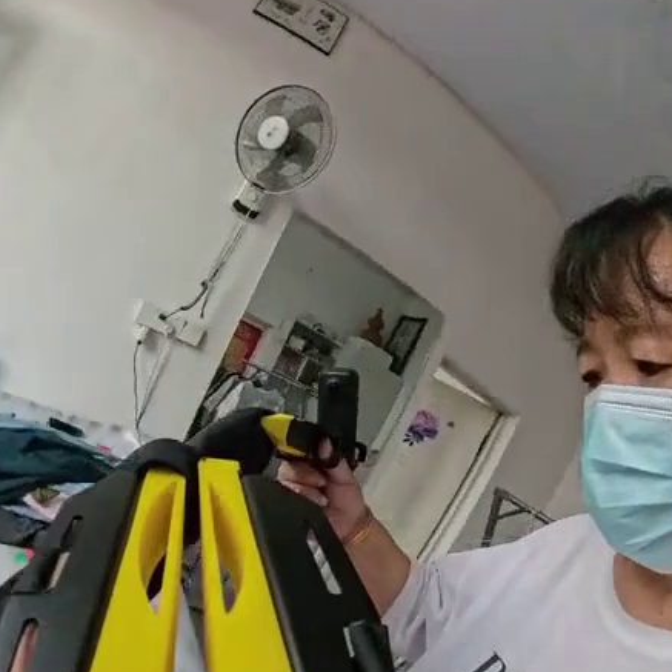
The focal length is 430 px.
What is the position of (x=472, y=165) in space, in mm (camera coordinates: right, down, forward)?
(937, -1140, 2844)

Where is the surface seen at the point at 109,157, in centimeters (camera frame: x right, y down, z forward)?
(-93.1, -86.0, 173.2)

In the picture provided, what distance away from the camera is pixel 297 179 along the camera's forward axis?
182.9cm

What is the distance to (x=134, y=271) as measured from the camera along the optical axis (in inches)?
71.91

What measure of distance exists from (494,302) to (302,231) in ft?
5.080

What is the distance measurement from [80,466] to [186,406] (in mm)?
996

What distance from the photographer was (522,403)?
3.492 metres

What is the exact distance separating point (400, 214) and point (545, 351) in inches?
71.16

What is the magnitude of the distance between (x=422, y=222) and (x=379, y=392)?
1.059 m

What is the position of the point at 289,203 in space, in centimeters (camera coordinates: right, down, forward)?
(-20.0, -65.9, 215.9)

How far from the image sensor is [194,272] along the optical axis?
6.441 ft

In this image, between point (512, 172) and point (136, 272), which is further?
point (512, 172)

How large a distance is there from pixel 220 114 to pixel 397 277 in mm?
1300

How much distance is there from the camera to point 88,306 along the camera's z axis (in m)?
1.737

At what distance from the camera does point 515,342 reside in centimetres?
330.0

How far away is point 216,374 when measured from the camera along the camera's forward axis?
205.0 centimetres

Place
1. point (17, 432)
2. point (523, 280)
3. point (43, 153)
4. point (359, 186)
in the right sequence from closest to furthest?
point (17, 432) → point (43, 153) → point (359, 186) → point (523, 280)

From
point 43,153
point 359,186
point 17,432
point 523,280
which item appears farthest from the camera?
point 523,280

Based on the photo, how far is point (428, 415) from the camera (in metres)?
3.325

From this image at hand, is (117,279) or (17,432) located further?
(117,279)

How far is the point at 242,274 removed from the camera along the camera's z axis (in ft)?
6.804

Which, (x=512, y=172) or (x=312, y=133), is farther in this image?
(x=512, y=172)

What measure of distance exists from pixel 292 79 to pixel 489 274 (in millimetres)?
1745
